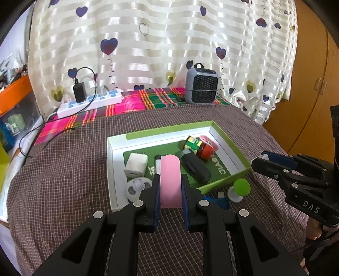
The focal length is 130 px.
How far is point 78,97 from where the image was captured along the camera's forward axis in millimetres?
352

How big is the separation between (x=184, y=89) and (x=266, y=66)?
0.515 meters

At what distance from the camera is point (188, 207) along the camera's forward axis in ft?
0.253

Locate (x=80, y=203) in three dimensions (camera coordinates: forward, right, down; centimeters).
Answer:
(16.2, -14.5, 9.7)

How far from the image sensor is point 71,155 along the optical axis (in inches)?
9.11

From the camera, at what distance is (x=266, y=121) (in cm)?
83.1

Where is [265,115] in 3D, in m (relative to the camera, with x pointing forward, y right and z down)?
(0.759, 0.724, -0.216)

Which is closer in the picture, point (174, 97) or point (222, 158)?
point (222, 158)

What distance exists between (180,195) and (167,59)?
1.692 ft

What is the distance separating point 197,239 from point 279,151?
35.1 cm

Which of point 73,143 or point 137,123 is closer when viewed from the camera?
point 73,143

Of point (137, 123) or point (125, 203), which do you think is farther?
point (137, 123)

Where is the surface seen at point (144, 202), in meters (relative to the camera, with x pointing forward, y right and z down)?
(0.081, -0.016, 0.039)

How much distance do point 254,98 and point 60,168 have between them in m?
0.935

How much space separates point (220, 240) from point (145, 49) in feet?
1.767

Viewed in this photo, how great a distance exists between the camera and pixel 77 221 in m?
0.138

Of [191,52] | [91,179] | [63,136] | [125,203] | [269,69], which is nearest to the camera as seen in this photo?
[125,203]

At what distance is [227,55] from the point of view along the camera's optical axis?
1.584 ft

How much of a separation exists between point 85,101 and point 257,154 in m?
0.562

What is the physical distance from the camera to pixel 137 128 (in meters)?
0.317

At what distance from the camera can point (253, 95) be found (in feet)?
2.049

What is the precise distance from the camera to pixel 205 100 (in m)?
0.419

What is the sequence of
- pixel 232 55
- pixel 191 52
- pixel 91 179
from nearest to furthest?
pixel 91 179 < pixel 191 52 < pixel 232 55
